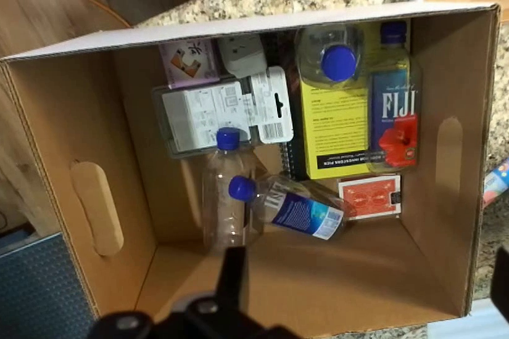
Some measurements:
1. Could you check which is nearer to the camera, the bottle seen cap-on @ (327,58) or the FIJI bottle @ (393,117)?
The bottle seen cap-on.
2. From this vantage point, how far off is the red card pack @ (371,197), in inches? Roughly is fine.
Around 27 in.
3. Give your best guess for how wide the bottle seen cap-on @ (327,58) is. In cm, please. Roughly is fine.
Around 3 cm.
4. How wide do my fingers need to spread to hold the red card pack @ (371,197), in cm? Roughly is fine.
Around 9 cm.
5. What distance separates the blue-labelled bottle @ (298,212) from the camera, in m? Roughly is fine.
Around 0.63 m.
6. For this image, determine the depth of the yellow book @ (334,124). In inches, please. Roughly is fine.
Around 24 in.
